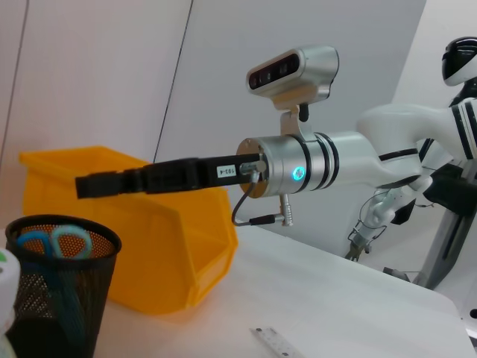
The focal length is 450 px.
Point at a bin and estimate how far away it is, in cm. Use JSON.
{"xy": [157, 247], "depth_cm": 43.8}
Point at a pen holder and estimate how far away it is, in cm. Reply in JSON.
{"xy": [52, 306], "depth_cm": 32.8}
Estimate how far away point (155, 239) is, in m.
0.436
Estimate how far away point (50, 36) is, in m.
0.530
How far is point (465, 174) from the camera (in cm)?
206.8
